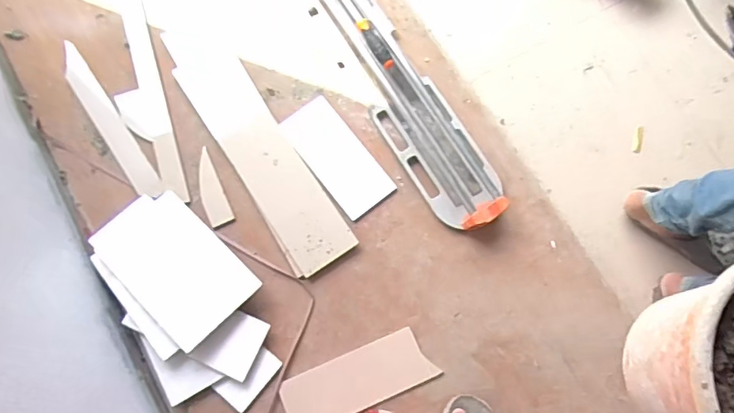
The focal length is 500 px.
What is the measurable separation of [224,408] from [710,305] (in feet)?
2.542

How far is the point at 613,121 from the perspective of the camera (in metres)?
1.070

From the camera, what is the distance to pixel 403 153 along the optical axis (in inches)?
39.57

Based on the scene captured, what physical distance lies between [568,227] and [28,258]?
3.136 ft

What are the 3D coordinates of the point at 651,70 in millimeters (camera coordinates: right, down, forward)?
(613, -293, 1088)

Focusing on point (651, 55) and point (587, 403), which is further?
point (651, 55)

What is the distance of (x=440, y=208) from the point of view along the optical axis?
0.986 meters

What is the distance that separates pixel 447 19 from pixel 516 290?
59.2cm

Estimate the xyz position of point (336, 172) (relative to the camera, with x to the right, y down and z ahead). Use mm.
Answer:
(-60, -66, 988)

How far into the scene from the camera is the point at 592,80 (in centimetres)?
108.5

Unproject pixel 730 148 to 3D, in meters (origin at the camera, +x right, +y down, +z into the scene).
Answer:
(0.755, -0.121, 1.047)

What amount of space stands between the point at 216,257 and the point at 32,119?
0.439 m

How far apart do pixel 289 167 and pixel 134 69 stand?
1.222 feet

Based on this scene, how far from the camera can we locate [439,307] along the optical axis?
0.964 meters

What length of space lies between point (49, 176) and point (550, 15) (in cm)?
106.0

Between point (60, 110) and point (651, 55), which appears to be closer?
point (60, 110)

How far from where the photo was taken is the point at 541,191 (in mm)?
1023

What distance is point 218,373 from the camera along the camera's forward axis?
903 mm

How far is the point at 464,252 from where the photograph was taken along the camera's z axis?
981 mm

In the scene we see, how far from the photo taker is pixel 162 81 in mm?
1005

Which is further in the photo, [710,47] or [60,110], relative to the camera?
[710,47]
